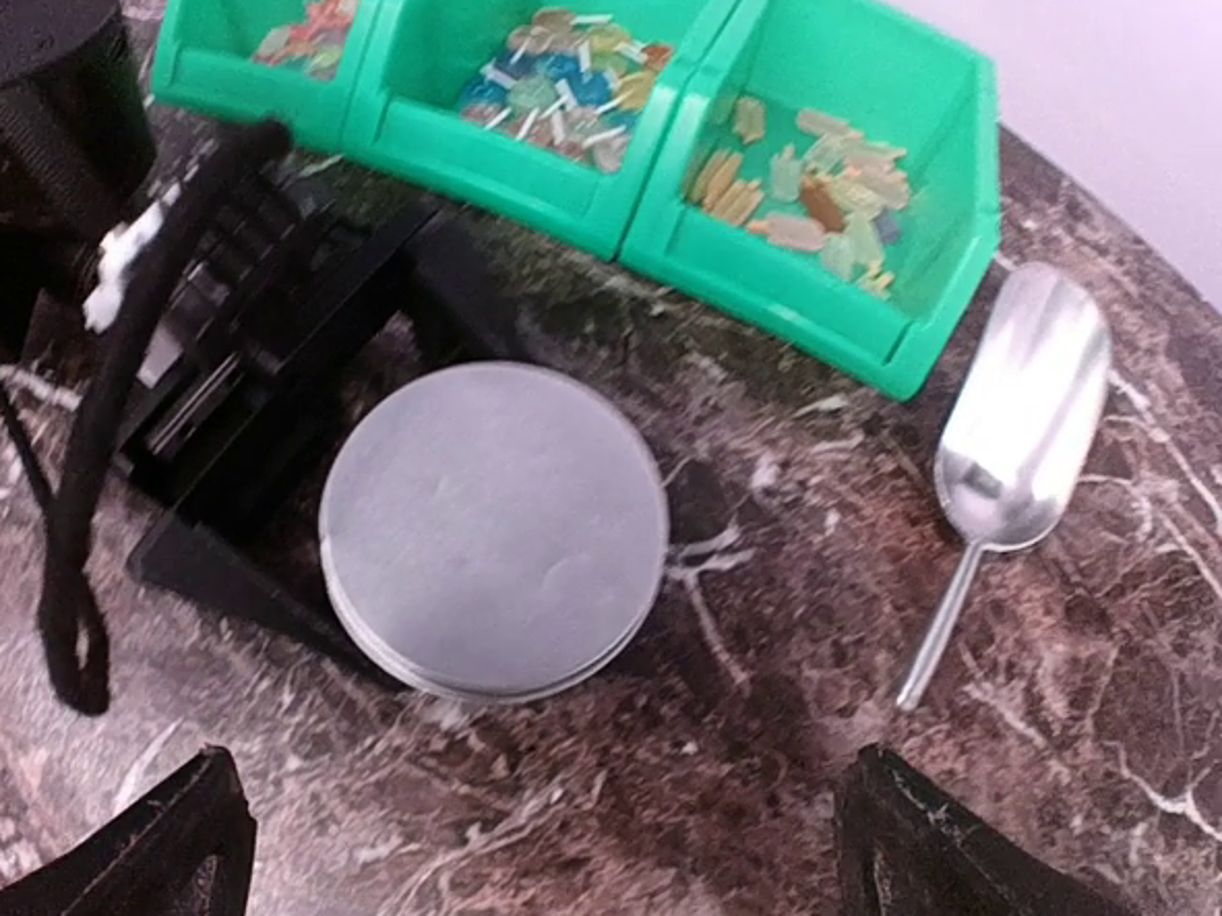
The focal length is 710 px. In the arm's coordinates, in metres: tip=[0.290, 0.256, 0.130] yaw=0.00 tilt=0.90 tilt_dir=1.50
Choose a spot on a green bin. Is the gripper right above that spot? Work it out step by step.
Green bin: pixel (805, 42)
Going straight down, the gripper lands at: (509, 778)
Offset right in the image ≈ 0.135 m
Offset up in the image ≈ 0.311 m
Image right, in the arm's axes = (cos(yaw), sin(yaw)) = (cos(0.00), sin(0.00)) = (1.000, 0.000)
Image up, in the arm's axes = (-sin(yaw), cos(yaw)) = (0.000, 1.000)
Move = offset right × image right + offset up × image up = 0.135 × (1.000, 0.000) + 0.311 × (0.000, 1.000) = (0.135, 0.311) m
Target = tip + move = (0.290, 0.256) + (0.135, 0.311) = (0.425, 0.567) m
Distance to move = √(0.135² + 0.311²) = 0.339 m
Lined up (within 0.02 m)? 0.339 ≥ 0.02, so no
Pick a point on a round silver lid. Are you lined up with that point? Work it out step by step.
Round silver lid: pixel (493, 499)
Going straight down, the gripper lands at: (509, 778)
Offset right in the image ≈ -0.008 m
Offset up in the image ≈ 0.065 m
Image right, in the arm's axes = (cos(yaw), sin(yaw)) = (cos(0.00), sin(0.00)) = (1.000, 0.000)
Image up, in the arm's axes = (-sin(yaw), cos(yaw)) = (0.000, 1.000)
Move = offset right × image right + offset up × image up = -0.008 × (1.000, 0.000) + 0.065 × (0.000, 1.000) = (-0.008, 0.065) m
Target = tip + move = (0.290, 0.256) + (-0.008, 0.065) = (0.282, 0.321) m
Distance to move = √((-0.008)² + 0.065²) = 0.065 m
Lined up (within 0.02 m)? 0.065 ≥ 0.02, so no
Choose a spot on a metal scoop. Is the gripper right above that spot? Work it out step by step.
Metal scoop: pixel (1022, 424)
Going straight down, the gripper lands at: (509, 778)
Offset right in the image ≈ 0.183 m
Offset up in the image ≈ 0.107 m
Image right, in the arm's axes = (cos(yaw), sin(yaw)) = (cos(0.00), sin(0.00)) = (1.000, 0.000)
Image up, in the arm's axes = (-sin(yaw), cos(yaw)) = (0.000, 1.000)
Move = offset right × image right + offset up × image up = 0.183 × (1.000, 0.000) + 0.107 × (0.000, 1.000) = (0.183, 0.107) m
Target = tip + move = (0.290, 0.256) + (0.183, 0.107) = (0.473, 0.363) m
Distance to move = √(0.183² + 0.107²) = 0.212 m
Lined up (within 0.02 m)? 0.212 ≥ 0.02, so no
